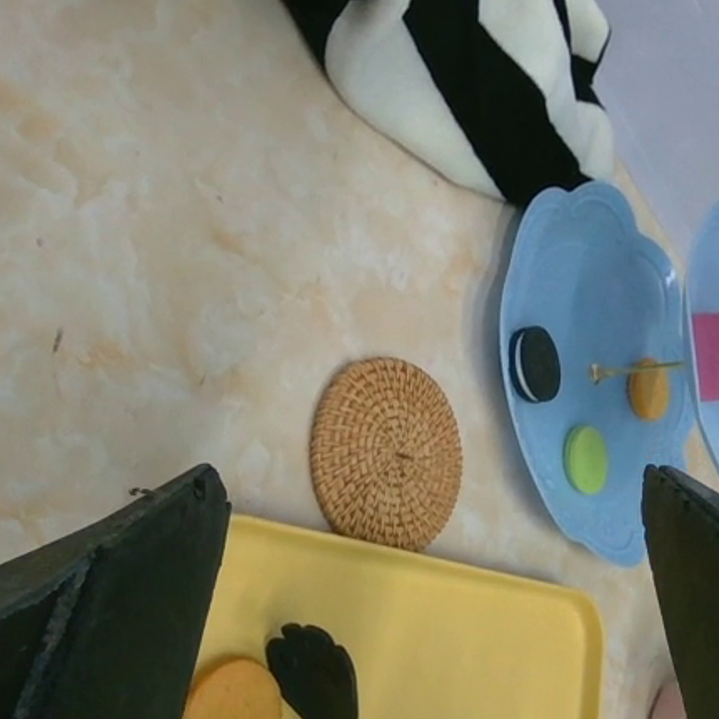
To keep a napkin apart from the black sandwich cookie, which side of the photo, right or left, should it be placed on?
left

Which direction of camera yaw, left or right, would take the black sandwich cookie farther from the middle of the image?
left

